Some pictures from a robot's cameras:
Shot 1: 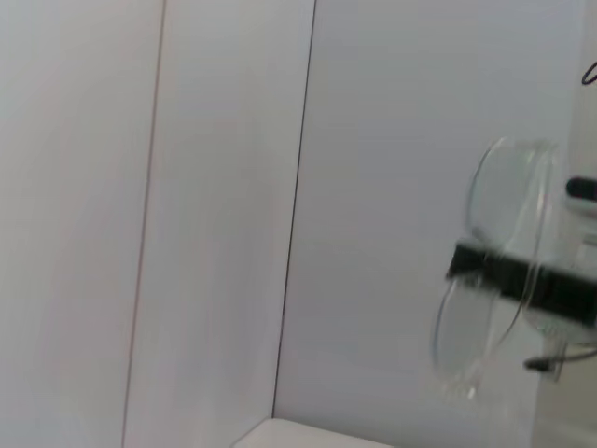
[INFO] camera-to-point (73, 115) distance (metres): 0.40
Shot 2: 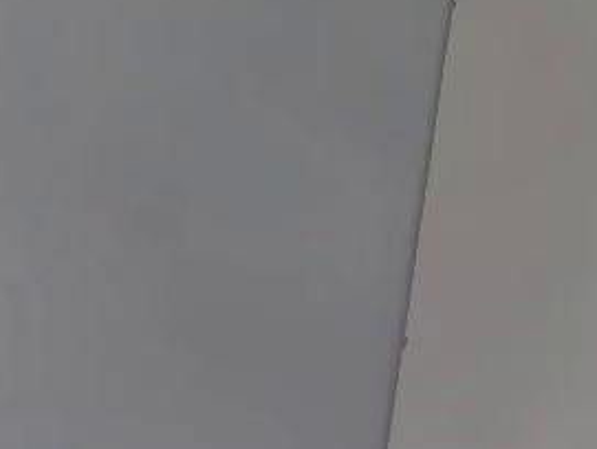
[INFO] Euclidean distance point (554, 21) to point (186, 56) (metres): 0.12
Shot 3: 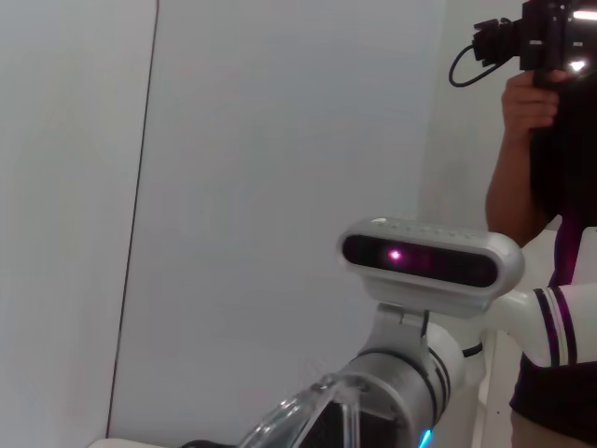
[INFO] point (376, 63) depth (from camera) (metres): 0.73
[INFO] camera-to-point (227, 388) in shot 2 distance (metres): 0.39
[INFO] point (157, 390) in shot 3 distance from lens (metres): 0.74
